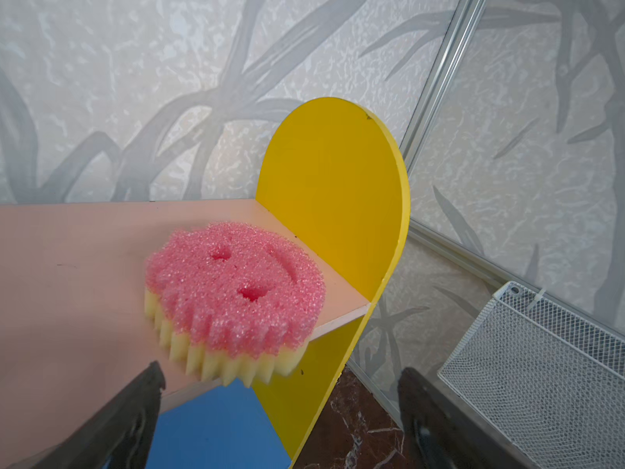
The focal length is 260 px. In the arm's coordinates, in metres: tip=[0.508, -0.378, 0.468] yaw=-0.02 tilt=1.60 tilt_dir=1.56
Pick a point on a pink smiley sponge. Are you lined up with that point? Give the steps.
Pink smiley sponge: at (234, 285)
Where the gripper would land if it went straight down: (253, 457)
Offset right in the image: about -0.024 m
Offset up in the image: about 0.052 m
Image right, in the arm's axes = (cos(yaw), sin(yaw)) = (cos(-0.02), sin(-0.02)) = (1.000, -0.020)
Image up, in the arm's axes = (-sin(yaw), cos(yaw)) = (0.020, 1.000)
Move = offset right * image right + offset up * image up = -0.024 * (1.000, -0.020) + 0.052 * (0.020, 1.000) = (-0.023, 0.052) m
Target = tip + move = (0.508, -0.378) + (-0.023, 0.052) = (0.485, -0.326) m
Distance to move = sqrt((-0.023)^2 + 0.052^2) = 0.057 m
Lined up (within 0.02 m)? 0.057 >= 0.02, so no
